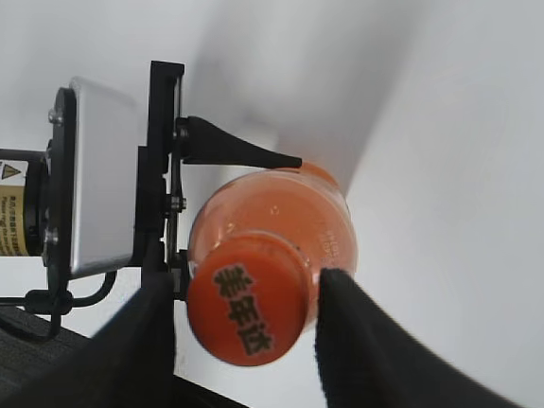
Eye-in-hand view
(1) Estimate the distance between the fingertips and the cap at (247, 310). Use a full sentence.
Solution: Distance from the claw tips to the cap at (247, 310) is estimated at 1.3 centimetres.
